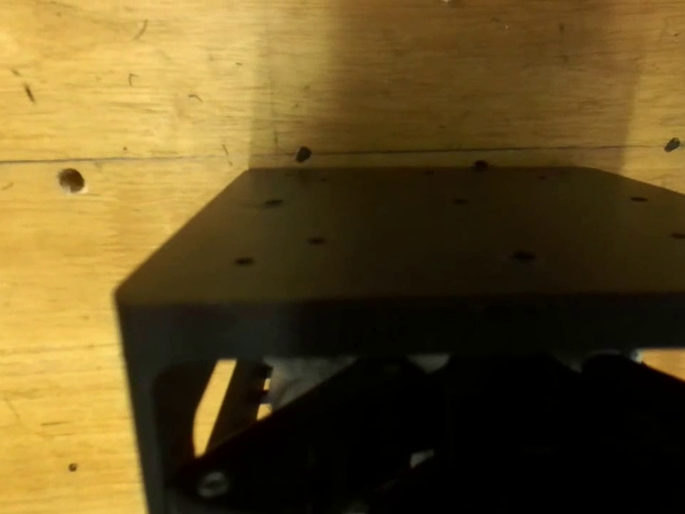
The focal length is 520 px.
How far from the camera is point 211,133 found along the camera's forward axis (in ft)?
0.67

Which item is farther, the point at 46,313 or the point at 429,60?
the point at 46,313

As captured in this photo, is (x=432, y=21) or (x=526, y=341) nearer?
(x=526, y=341)

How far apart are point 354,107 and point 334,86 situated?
0.42 inches

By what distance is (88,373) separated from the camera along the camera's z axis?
23.4 centimetres

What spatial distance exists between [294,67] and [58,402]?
17.8 centimetres

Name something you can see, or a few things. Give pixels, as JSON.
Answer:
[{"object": "towel", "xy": [301, 379]}]

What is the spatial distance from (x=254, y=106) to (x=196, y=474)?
0.478 ft

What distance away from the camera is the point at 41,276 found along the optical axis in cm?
22.0

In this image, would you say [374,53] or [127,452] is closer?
[374,53]

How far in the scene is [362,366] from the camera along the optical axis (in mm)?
118

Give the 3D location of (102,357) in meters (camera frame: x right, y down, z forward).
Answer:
(-0.104, 0.043, 0.232)

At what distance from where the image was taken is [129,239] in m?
0.22

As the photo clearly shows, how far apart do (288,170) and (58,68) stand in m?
0.09

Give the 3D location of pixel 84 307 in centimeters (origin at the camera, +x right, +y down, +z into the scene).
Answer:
(-10.8, 2.1, 22.4)

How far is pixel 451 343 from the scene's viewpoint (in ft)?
0.27

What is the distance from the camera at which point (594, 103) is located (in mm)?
200

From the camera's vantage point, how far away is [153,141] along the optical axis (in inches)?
8.03
